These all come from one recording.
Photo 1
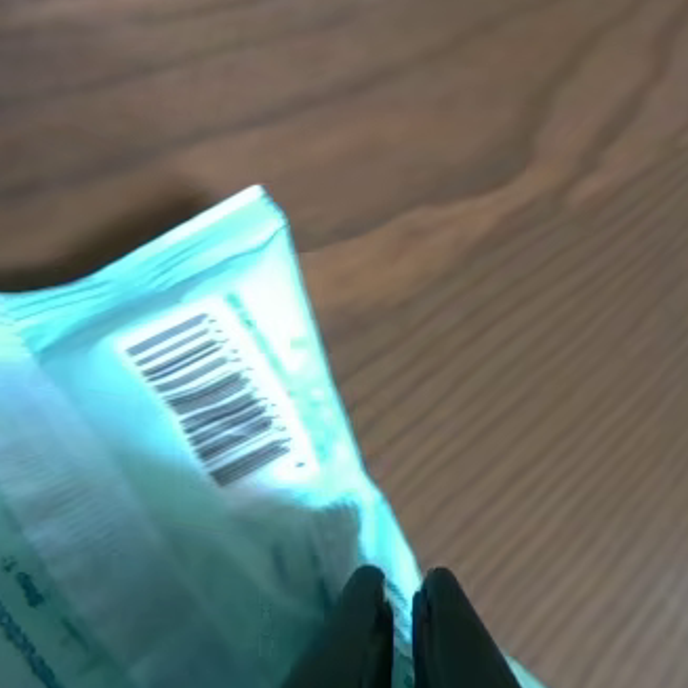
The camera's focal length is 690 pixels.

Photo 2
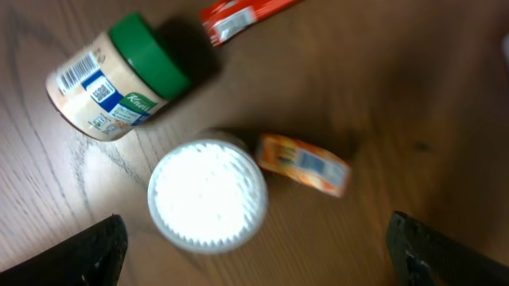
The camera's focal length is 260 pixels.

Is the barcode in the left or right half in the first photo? left
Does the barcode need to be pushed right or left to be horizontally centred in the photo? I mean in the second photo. right
